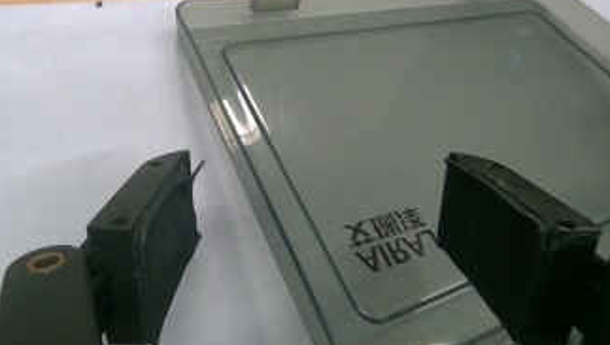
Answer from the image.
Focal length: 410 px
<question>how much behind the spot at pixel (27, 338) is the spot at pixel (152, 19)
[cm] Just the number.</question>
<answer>10.3</answer>
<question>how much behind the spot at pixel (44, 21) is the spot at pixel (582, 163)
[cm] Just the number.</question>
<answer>4.5</answer>
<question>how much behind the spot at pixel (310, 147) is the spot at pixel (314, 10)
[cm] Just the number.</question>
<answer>4.0</answer>
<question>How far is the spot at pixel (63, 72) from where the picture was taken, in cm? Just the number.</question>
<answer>12.9</answer>
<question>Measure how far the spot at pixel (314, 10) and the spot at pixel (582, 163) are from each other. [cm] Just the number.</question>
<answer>13.1</answer>
